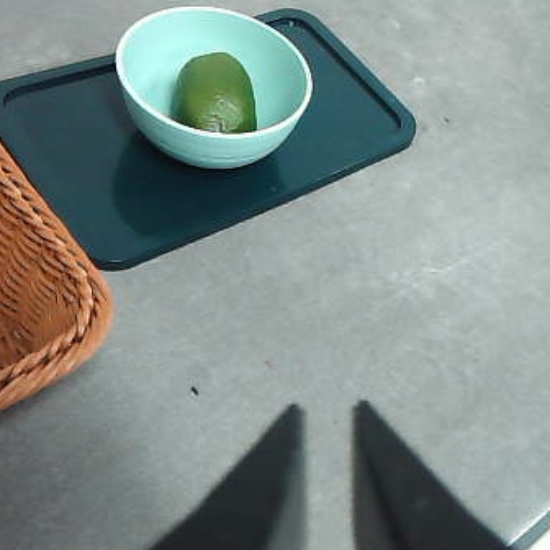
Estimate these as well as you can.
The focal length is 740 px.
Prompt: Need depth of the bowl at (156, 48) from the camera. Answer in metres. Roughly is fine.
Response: 0.47m.

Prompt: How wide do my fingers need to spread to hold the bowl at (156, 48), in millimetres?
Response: 115mm.

